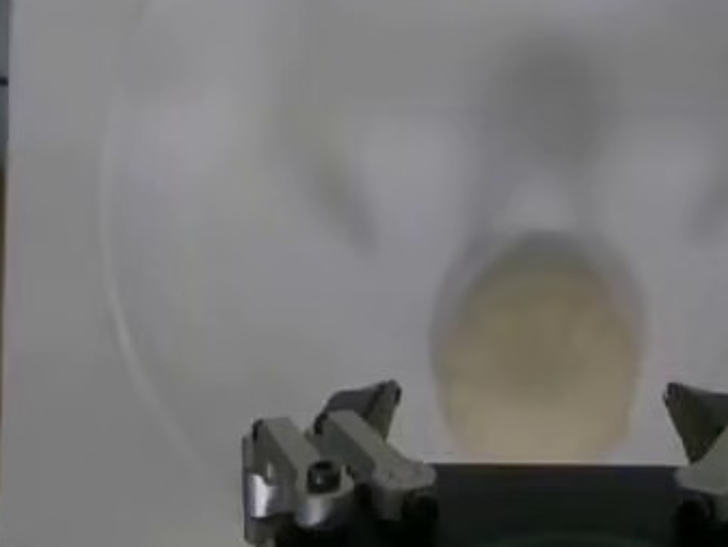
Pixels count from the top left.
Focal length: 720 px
The baozi at <536, 351> has a depth from the camera of two hundred eighty-eight millimetres.
The 3D distance between the spot at <145, 513> and the baozi at <536, 351> comes to one hundred seventy millimetres.
Measured from the camera, the spot at <297, 379> is two hundred ninety-nine millimetres away.
